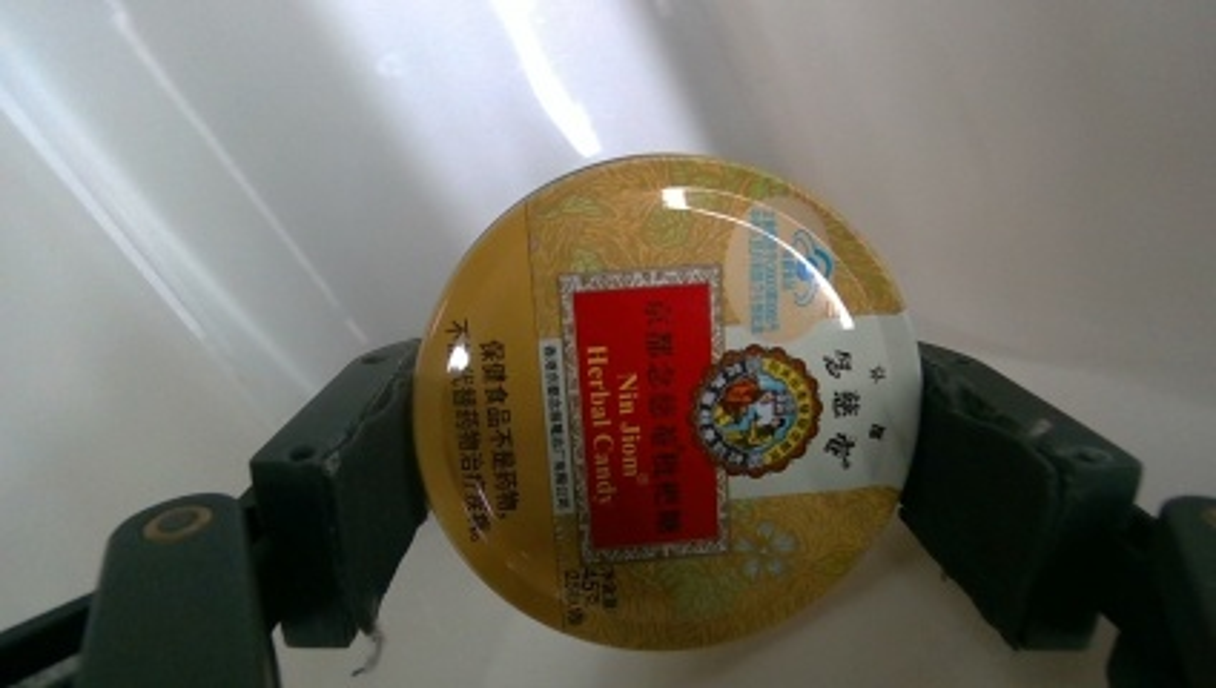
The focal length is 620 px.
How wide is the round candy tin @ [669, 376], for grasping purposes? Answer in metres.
Somewhere near 0.068 metres.
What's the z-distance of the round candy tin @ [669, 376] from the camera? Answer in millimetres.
Looks like 82 millimetres.
